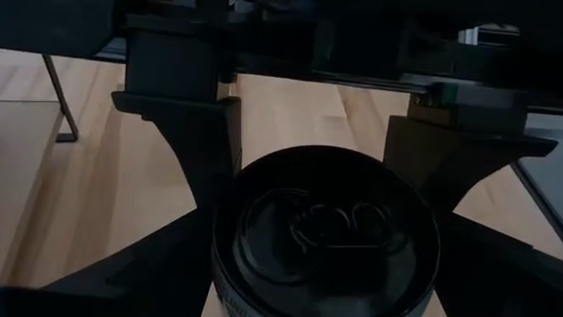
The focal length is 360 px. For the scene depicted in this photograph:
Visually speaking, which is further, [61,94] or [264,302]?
[61,94]

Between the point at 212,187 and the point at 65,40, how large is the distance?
0.05 m

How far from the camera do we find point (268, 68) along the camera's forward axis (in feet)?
0.34

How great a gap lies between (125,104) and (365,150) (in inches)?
14.03

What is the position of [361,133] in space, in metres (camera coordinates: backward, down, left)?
(-0.436, -0.030, -0.097)

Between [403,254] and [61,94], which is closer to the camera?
[403,254]

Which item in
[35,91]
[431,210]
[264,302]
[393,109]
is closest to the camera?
[264,302]

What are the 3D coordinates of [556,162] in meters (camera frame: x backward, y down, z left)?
(-1.778, 0.020, -1.414)

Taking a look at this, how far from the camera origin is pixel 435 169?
0.11 m

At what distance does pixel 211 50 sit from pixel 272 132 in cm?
32.5

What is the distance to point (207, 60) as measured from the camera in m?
0.09

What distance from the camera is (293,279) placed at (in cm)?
7.8

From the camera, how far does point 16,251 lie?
0.815ft

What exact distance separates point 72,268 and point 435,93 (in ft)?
0.95

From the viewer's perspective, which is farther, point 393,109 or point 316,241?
point 393,109

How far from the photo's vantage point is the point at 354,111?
1.517 feet

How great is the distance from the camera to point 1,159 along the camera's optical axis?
28.4 centimetres

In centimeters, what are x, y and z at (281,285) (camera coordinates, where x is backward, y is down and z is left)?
(-7.7, 2.7, 0.0)

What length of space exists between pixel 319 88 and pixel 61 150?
30.9 cm

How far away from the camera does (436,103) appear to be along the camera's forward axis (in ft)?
0.37

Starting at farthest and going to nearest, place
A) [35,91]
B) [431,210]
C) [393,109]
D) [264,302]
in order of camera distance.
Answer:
[393,109] → [35,91] → [431,210] → [264,302]

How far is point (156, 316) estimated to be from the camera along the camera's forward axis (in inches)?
2.61

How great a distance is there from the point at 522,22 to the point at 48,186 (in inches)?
14.54
